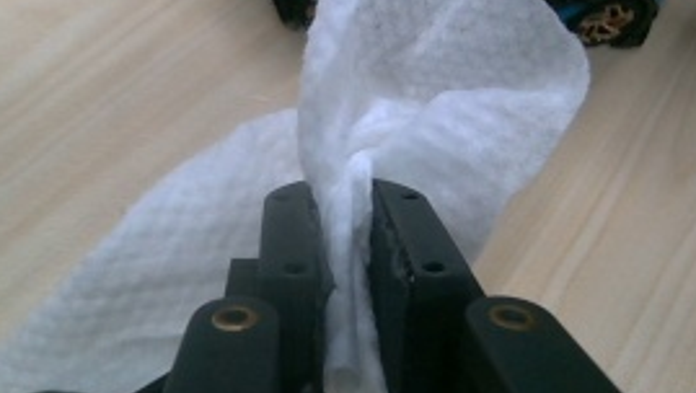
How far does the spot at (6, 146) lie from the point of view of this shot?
13.7 centimeters
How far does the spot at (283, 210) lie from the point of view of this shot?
9.5 centimeters
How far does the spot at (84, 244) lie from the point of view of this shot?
12.8 centimeters
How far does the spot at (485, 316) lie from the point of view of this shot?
7.2 centimeters
